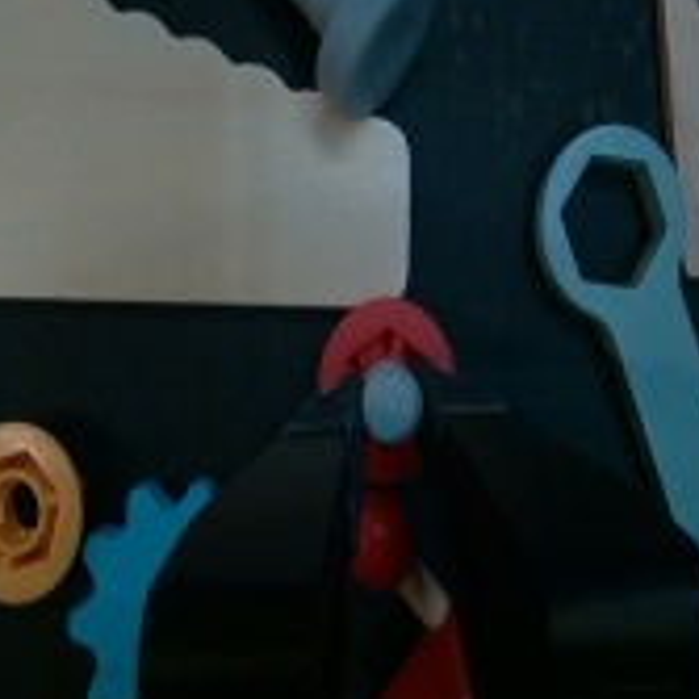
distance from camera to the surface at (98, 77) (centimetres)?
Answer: 16.5 cm
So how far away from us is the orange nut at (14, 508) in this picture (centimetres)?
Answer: 16.7 cm
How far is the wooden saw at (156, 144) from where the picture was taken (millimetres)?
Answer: 165 mm
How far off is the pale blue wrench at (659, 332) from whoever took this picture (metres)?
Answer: 0.163 m
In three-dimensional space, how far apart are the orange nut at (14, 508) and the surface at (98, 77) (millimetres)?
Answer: 84 mm
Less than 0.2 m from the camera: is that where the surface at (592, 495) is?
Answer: yes
